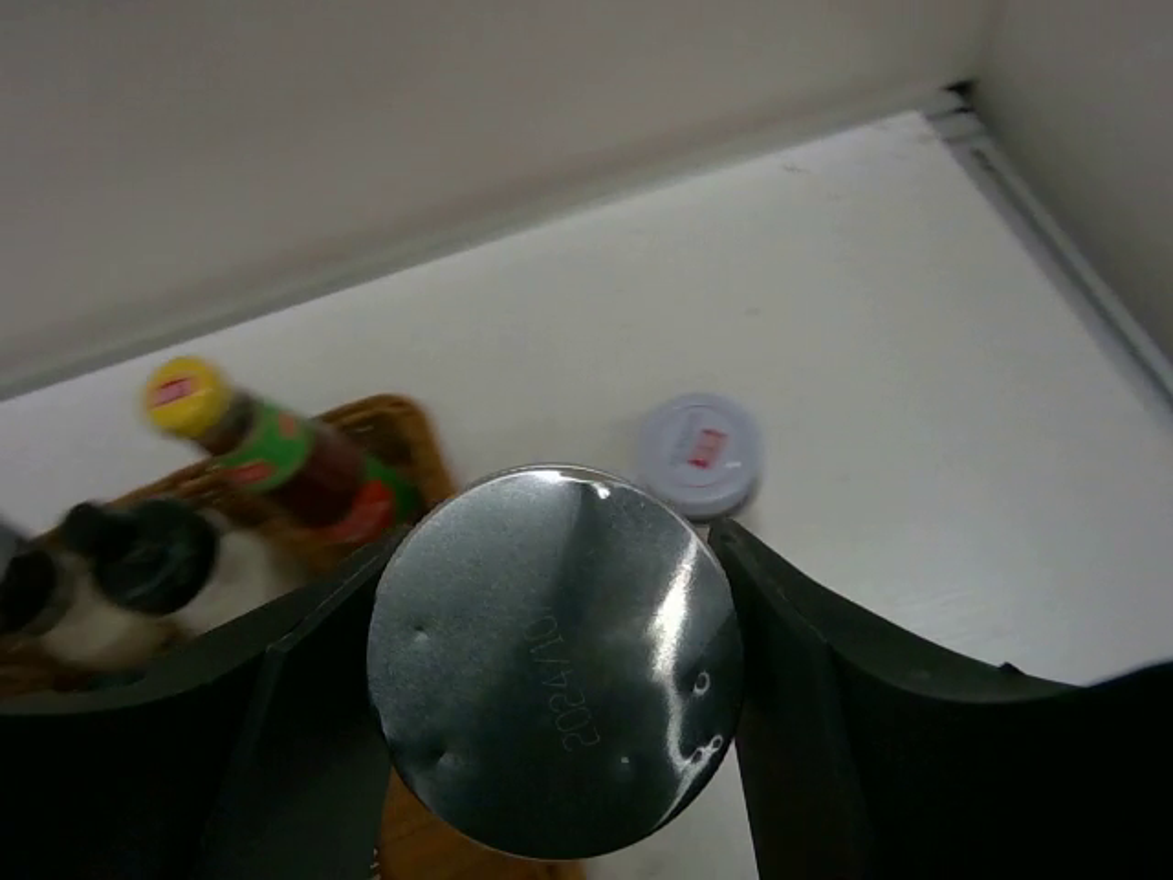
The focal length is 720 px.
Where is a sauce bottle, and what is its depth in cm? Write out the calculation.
Location: (283, 457)
Opposite edges: (257, 492), (303, 417)
Span in pixels = sqrt((303 - 257)^2 + (492 - 417)^2) = 88 px
Real span: about 4.0 cm
Distance from the camera = focal length * real span / span in pixels = 720 * 4.0 / 88 = 32.7 cm
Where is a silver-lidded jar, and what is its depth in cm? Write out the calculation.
Location: (556, 642)
Opposite edges: (369, 662), (741, 662)
Span in pixels = 741 - 369 = 372 px
Real span: about 5.2 cm
Distance from the camera = focal length * real span / span in pixels = 720 * 5.2 / 372 = 10.1 cm
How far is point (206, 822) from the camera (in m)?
0.07
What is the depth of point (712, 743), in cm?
9.8
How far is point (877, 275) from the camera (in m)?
0.49
